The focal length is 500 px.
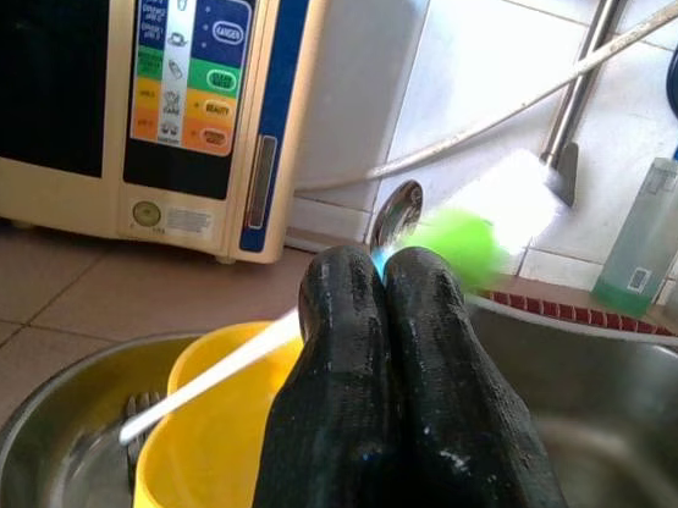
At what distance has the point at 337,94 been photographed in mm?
508

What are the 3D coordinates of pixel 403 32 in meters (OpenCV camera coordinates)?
(0.065, -0.221, 0.495)

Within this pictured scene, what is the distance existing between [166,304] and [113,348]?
0.362ft

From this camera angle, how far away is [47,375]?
251mm

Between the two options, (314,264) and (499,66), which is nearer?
(314,264)

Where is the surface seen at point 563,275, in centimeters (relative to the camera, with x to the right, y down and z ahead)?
(27.7, 2.7, 60.0)

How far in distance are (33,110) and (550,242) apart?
52.7cm

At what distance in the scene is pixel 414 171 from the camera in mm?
539

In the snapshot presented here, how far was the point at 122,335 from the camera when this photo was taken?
0.977 feet

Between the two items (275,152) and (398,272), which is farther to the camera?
(275,152)

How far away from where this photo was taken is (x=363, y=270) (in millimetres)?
92

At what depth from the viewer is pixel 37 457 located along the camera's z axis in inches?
7.23

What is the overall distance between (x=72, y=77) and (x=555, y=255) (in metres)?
0.523

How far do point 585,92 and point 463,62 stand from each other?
0.458ft

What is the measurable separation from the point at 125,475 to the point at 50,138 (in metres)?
0.239

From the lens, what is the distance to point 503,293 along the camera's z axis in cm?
52.7

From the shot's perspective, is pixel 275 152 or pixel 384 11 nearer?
pixel 275 152

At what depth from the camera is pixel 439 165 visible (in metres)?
0.539

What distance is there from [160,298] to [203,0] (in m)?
0.198

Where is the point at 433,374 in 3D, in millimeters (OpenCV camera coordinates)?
(12, 16, 64)

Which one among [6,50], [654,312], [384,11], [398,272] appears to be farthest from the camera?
[654,312]

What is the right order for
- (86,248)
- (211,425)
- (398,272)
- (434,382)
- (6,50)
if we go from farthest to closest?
(86,248) > (6,50) > (211,425) > (398,272) > (434,382)

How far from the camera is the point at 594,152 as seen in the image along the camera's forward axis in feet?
1.807
